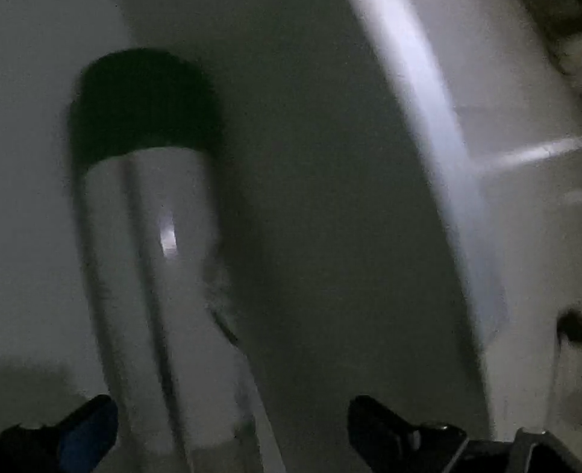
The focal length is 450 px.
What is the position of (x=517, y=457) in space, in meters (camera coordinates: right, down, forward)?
(0.044, 0.039, 0.070)

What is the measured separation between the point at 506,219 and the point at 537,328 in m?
0.085

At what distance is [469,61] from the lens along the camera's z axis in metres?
0.300

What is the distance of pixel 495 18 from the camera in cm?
42.8

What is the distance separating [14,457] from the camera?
0.064 metres

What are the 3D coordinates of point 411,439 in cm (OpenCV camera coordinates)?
(2.7, 4.2, 8.8)

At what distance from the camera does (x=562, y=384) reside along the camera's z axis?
0.329 meters

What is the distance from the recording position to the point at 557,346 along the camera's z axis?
0.326 metres

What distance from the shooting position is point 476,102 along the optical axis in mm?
285

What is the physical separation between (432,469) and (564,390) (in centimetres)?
35.6

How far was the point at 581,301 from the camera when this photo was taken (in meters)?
0.424

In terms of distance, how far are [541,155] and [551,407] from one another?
0.237m

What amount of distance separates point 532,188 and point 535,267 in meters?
0.075

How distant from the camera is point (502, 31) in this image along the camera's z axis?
16.93 inches

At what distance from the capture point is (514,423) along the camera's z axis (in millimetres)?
237

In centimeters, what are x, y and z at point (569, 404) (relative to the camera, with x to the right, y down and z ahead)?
(26.8, 14.5, 34.6)
